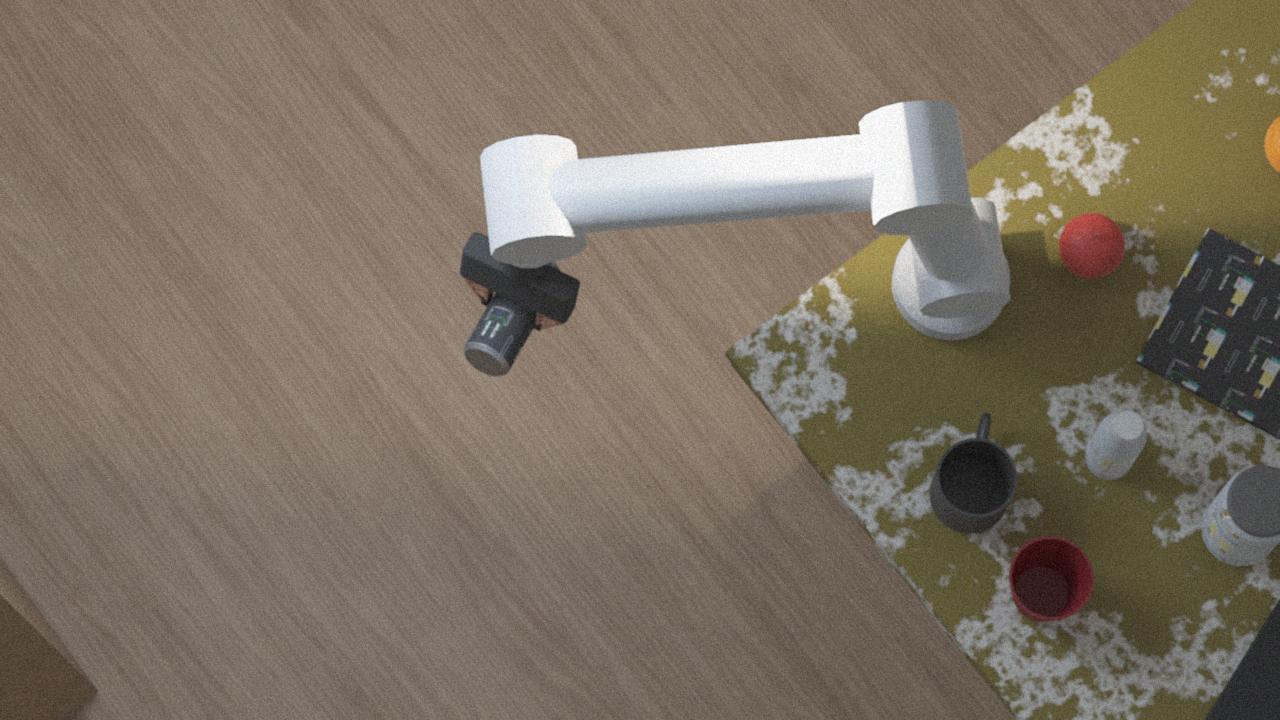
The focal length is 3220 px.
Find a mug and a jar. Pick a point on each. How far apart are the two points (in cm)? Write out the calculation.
Mug: at (973, 483), depth ≈ 338.6 cm
Jar: at (1245, 517), depth ≈ 322.9 cm
Difference in the image plane ≈ 25.8 cm
Depth difference = 338.6 − 322.9 = 15.7 cm
Distance = √(difference in the image plane² + depth difference²) = √(25.8² + 15.7²) = 30.2 cm
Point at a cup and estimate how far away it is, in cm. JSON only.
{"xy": [1050, 579], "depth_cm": 336.0}
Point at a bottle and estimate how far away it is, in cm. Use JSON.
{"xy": [1116, 445], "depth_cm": 328.3}
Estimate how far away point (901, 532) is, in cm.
337.7
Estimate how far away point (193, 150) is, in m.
4.18
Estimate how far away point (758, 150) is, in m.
3.06
